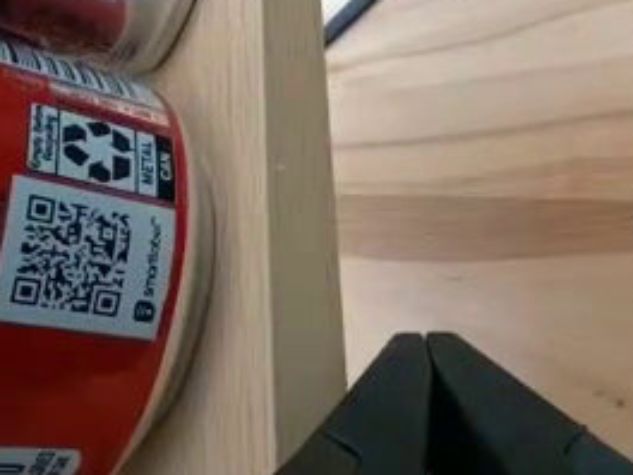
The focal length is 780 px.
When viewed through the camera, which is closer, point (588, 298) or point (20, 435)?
point (20, 435)

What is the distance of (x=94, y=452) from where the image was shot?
0.110 meters

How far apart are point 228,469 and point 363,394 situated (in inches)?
1.02

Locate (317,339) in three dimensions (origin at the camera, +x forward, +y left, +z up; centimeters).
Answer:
(10.0, 0.0, -1.3)

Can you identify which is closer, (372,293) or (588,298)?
(588,298)

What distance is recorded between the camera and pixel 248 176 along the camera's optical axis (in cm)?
10.9

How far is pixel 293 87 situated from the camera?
114 mm

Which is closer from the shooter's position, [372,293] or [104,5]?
[104,5]

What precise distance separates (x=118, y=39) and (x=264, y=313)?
72 mm

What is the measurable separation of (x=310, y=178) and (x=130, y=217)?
0.082ft

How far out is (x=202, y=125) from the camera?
126mm

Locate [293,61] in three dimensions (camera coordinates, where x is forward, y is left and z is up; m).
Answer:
(0.115, 0.003, 0.026)

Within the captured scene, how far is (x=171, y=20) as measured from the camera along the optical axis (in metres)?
0.144

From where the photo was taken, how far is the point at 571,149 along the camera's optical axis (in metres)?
0.249

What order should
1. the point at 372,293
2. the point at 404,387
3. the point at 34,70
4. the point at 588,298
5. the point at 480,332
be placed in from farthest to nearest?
the point at 372,293 > the point at 480,332 > the point at 588,298 > the point at 34,70 > the point at 404,387

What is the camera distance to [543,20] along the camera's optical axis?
27.0cm

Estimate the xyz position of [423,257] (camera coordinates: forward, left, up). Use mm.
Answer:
(303, -42, -8)

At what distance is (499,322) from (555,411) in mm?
189

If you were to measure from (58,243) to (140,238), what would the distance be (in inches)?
0.43

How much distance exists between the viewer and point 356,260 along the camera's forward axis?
34.0cm

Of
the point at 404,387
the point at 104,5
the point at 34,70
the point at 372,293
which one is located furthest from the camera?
the point at 372,293

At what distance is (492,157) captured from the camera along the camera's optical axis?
280 mm
